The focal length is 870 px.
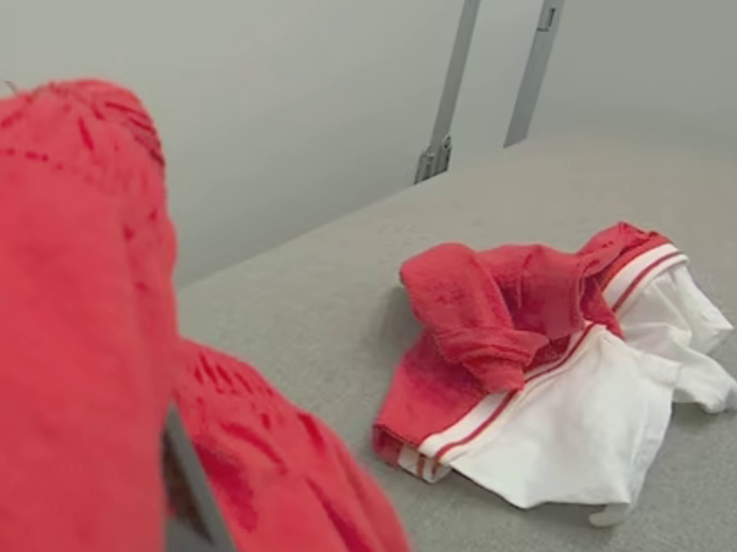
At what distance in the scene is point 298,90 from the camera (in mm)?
1209

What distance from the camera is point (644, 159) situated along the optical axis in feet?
3.575

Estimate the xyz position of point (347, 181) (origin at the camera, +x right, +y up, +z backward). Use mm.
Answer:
(-37, 151, -1444)

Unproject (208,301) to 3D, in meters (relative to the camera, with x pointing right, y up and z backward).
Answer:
(-0.117, -0.018, -0.639)

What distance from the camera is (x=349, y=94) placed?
134.5cm

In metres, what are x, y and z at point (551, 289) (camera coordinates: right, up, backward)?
(0.097, -0.008, -0.520)

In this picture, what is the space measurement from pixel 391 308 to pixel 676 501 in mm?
223

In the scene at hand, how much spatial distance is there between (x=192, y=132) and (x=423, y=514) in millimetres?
681

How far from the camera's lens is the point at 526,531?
0.449m

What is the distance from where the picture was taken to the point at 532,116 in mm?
1678

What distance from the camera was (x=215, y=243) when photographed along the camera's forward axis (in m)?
1.150

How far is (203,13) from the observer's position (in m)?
0.965

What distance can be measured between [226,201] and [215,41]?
21.8 centimetres

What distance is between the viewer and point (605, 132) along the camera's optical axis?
4.021 feet

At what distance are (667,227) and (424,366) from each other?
1.289ft

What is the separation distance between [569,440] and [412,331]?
0.151 m

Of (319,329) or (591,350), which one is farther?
(319,329)

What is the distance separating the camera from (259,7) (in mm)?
1058

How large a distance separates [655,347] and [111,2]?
0.578 meters
